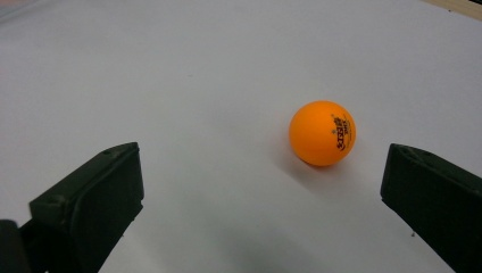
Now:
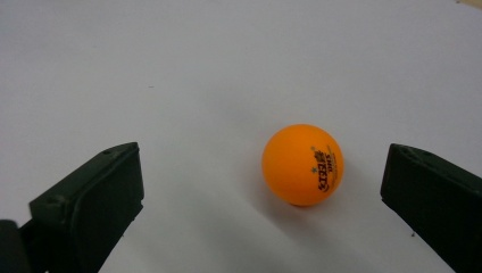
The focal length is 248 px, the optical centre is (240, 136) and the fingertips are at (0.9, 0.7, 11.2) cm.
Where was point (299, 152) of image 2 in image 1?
[320, 119]
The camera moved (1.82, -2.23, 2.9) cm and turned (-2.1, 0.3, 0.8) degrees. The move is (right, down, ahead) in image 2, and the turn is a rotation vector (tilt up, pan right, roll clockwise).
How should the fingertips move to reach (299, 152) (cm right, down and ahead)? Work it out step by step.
Same point in image 1: (320, 119)
Lens distortion: small
Without the rotation = (320, 119) rotated by (2.1, -0.3, -0.8) degrees = (319, 109)
Shift in y = 109 - 152 = -43 px
Pixels from centre = 109 - 136 = -27 px
Depth = (focal length · move down - pixels from centre · move ahead) / shift = (248 · (-2.23) - (-27) · 2.9) / (-43) = (-553.04 - (-78.3)) / (-43) = -474.74 / (-43) = 11.0 cm
Right of the camera = (x - centre x) · depth / focal length = (299 - 240) · 11.0 / 248 = 2.6 cm
Down from the camera = (y - centre y) · depth / focal length = (152 - 136) · 11.0 / 248 = 0.7 cm
Offset = (right, down, depth) - fingertips = (2.6, 0.7, 11.0) - (0.9, 0.7, 11.2) = (1.7, 0.0, -0.2) cm
Between the fingers? yes
